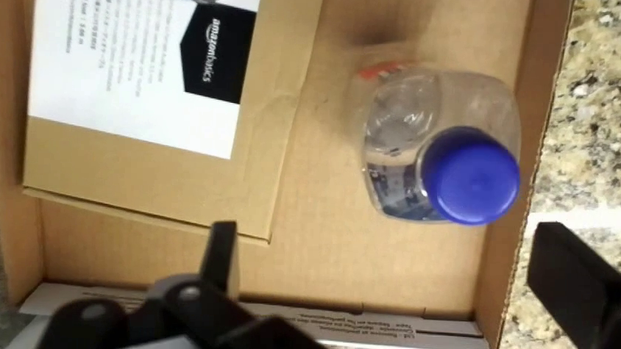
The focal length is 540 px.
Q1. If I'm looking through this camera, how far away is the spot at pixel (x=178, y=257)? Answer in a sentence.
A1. Along the camera's viewing axis, the spot at pixel (x=178, y=257) is 15 inches out.

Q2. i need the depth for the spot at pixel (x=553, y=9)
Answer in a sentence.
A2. Seen from the camera, the spot at pixel (x=553, y=9) lies at a depth of 13 inches.

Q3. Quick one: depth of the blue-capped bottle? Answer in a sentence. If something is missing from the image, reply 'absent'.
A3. Looking through the camera, the blue-capped bottle is about 8 inches away.

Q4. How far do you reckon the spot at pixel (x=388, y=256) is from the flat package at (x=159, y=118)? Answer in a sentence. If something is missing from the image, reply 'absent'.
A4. The segment joining the spot at pixel (x=388, y=256) and the flat package at (x=159, y=118) has a length of 7 inches.

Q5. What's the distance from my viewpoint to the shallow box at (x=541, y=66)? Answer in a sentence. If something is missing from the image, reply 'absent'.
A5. In this image, the depth of the shallow box at (x=541, y=66) is roughly 13 inches.

